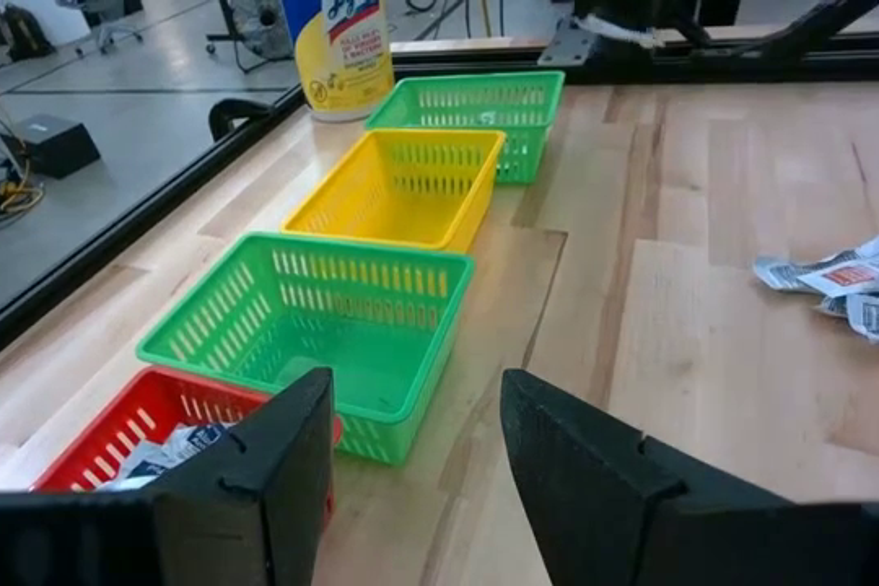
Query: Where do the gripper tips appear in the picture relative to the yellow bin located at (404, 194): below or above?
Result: In the picture, the gripper tips are below the yellow bin located at (404, 194).
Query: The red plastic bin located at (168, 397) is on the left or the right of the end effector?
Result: The red plastic bin located at (168, 397)? left.
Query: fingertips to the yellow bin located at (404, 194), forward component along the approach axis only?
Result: Roughly 350 mm.
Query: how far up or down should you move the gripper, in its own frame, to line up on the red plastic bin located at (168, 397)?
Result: Move the gripper 81 mm down.
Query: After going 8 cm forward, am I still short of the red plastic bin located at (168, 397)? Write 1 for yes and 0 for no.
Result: 1
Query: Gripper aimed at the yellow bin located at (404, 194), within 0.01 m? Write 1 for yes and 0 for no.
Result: 0
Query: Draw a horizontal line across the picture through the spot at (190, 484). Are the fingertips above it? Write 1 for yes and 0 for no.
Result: 1.
